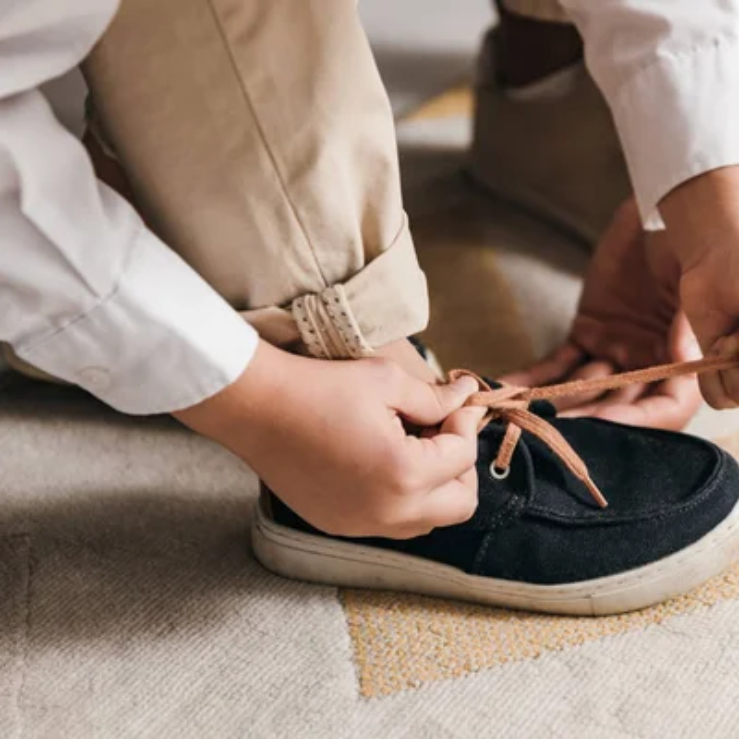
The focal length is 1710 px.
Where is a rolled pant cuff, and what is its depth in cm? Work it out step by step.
Position in the image: (353, 309)
Opposite edges: (266, 340), (425, 279)
Size in pixels = sqrt((425 - 266)^2 + (340 - 279)^2) = 170 px
Real size: about 6.6 cm
Distance from the camera = focal length * real size / size in pixels = 1710 * 6.6 / 170 = 66.4 cm
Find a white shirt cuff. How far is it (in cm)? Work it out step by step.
Position in the image: (150, 339)
Opposite edges: (21, 357), (246, 324)
Size in pixels = sqrt((246 - 21)^2 + (357 - 324)^2) = 227 px
Real size: about 8.2 cm
Distance from the camera = focal length * real size / size in pixels = 1710 * 8.2 / 227 = 61.8 cm
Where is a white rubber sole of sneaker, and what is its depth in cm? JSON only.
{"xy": [510, 593], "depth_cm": 71.1}
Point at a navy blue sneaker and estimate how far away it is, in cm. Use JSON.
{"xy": [553, 527], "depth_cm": 70.7}
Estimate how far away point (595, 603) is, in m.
0.707
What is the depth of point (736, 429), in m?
0.808
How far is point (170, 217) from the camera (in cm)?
64.5
